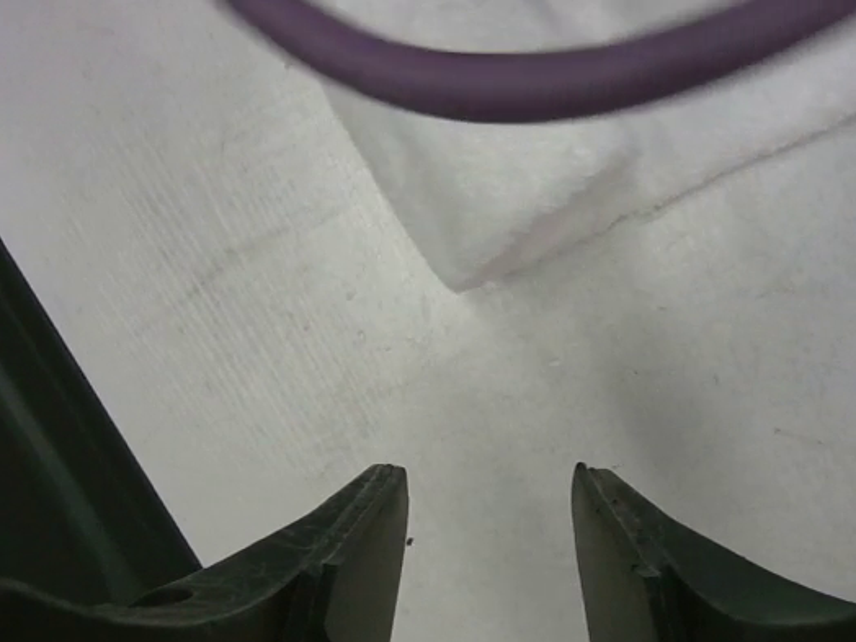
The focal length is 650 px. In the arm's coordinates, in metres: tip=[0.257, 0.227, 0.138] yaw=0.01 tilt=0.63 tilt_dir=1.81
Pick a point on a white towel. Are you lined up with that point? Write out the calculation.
White towel: at (490, 200)
Going straight down, the gripper lands at: (532, 354)
Error right in the image ≈ -0.008 m
Error up in the image ≈ 0.062 m
Image right, in the arm's axes = (cos(yaw), sin(yaw)) = (cos(0.01), sin(0.01)) = (1.000, 0.010)
Image up, in the arm's axes = (-sin(yaw), cos(yaw)) = (-0.010, 1.000)
Move = error right * image right + error up * image up = -0.008 * (1.000, 0.010) + 0.062 * (-0.010, 1.000) = (-0.009, 0.062) m
Goal = tip + move = (0.257, 0.227) + (-0.009, 0.062) = (0.248, 0.289) m
Length of the move = sqrt((-0.009)^2 + 0.062^2) = 0.063 m
Lined up (within 0.02 m)? 0.063 >= 0.02, so no
